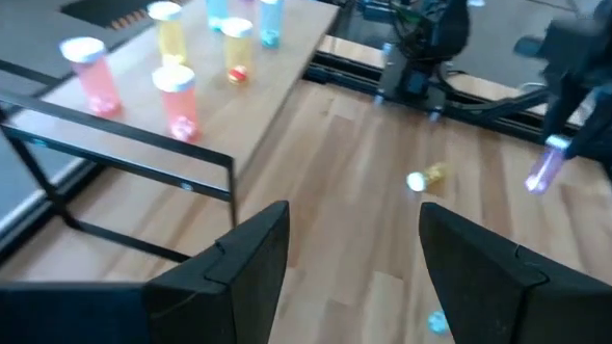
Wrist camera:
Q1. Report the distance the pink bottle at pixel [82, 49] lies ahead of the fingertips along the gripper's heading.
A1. 17.2 centimeters.

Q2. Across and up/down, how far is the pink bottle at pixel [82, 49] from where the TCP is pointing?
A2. 20.1 centimeters to the left and 4.8 centimeters up.

